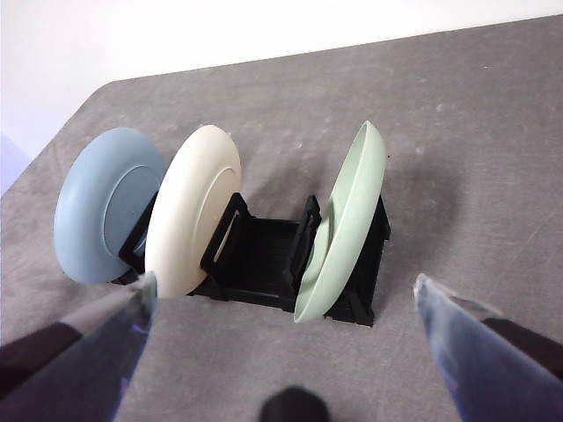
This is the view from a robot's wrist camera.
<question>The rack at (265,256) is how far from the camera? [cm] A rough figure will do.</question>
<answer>That's 50 cm.</answer>
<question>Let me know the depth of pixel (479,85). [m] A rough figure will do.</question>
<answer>The camera is 0.56 m from pixel (479,85).</answer>
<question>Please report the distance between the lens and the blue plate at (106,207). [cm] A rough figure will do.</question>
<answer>The camera is 43 cm from the blue plate at (106,207).</answer>
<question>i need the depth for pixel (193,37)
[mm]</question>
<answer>It's about 846 mm away.</answer>
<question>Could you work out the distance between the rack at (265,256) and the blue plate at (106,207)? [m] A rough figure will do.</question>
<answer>I'd say 0.19 m.</answer>
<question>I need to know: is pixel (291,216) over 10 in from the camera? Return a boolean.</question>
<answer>True</answer>
